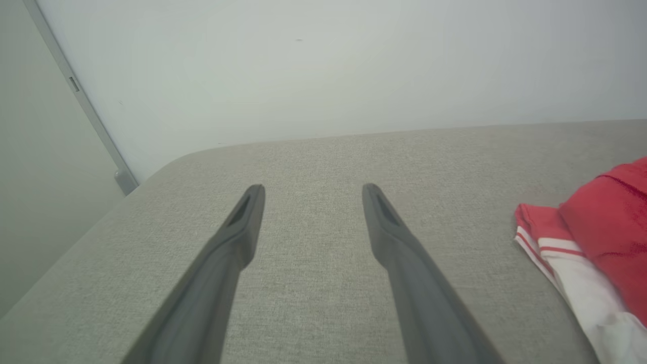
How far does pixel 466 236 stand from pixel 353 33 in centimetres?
46.6

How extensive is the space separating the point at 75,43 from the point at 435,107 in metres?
0.91

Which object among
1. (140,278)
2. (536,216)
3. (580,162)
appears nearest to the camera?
(536,216)

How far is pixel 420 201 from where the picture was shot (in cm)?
26.8

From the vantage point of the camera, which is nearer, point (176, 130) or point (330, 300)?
point (330, 300)

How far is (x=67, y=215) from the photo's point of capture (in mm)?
618

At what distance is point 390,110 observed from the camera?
0.60 metres

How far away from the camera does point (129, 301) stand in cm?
21.7

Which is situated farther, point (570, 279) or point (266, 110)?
point (266, 110)

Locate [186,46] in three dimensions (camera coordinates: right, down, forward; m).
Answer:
(-0.317, -0.295, 0.567)

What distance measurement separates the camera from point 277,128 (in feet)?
2.15

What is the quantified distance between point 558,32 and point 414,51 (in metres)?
0.29

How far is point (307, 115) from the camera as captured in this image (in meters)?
0.63

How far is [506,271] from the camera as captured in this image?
19.2 centimetres

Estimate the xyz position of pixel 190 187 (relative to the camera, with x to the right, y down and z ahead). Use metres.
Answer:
(-0.200, 0.022, 0.373)

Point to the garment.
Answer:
[606,227]

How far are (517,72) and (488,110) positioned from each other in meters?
0.10

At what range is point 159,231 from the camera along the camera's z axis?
293 mm
